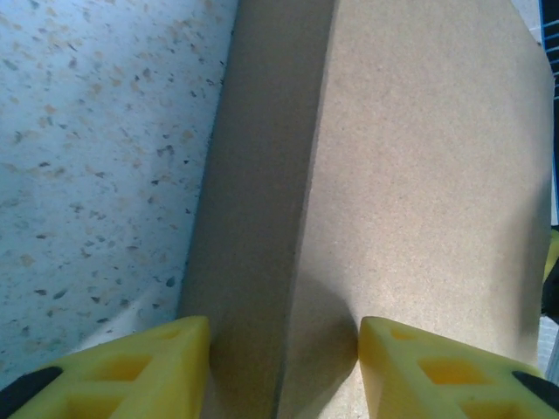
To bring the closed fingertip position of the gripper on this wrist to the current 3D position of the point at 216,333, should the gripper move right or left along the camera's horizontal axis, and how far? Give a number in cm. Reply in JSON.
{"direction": "left", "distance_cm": 1.9}

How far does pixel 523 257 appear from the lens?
191mm

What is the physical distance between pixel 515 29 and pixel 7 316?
0.247m

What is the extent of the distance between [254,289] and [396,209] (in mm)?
53

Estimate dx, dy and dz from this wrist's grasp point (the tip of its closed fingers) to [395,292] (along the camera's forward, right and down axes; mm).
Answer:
(15, 36, -7)

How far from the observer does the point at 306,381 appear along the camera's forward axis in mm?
81

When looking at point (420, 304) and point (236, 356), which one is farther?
point (420, 304)

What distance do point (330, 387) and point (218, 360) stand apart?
1.19 inches

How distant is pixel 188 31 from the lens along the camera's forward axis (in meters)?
0.117

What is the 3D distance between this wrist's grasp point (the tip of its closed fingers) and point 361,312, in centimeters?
2.3

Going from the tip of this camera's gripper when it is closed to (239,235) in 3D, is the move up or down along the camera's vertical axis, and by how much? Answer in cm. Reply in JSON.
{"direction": "up", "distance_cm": 2.7}

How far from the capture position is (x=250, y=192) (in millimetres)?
97

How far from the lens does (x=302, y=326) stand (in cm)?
8.1

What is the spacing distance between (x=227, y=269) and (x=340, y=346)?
3.7 cm

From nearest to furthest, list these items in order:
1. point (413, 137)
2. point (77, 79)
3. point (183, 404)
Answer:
point (183, 404)
point (77, 79)
point (413, 137)

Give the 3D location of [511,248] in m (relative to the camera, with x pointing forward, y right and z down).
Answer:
(0.178, 0.123, 0.021)

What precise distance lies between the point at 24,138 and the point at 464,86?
6.16 inches

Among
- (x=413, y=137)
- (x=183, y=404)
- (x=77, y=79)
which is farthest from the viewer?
(x=413, y=137)

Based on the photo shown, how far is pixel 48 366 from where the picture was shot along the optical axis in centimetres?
6.5

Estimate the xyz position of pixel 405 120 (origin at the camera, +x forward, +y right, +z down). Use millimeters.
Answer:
(112, 42, -29)

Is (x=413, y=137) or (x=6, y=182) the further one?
(x=413, y=137)

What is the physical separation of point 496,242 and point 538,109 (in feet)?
0.328

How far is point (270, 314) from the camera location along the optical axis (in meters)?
0.082

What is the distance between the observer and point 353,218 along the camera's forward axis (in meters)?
0.095

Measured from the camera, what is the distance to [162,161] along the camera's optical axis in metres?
0.112

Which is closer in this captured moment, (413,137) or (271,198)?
(271,198)

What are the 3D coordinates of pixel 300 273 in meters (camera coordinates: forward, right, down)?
(0.081, 0.005, 0.015)
